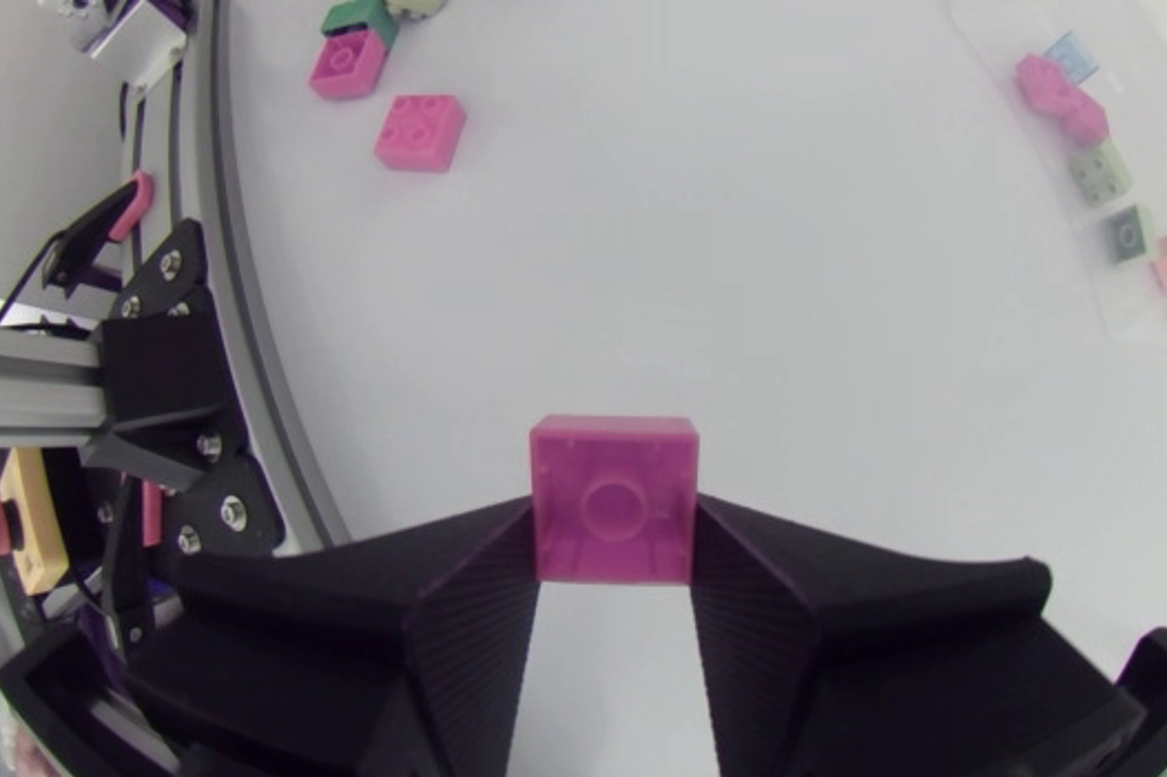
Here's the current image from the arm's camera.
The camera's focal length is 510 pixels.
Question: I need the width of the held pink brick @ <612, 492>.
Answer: The held pink brick @ <612, 492>: about 3.1 centimeters.

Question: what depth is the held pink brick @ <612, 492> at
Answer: It's about 9.2 centimeters away.

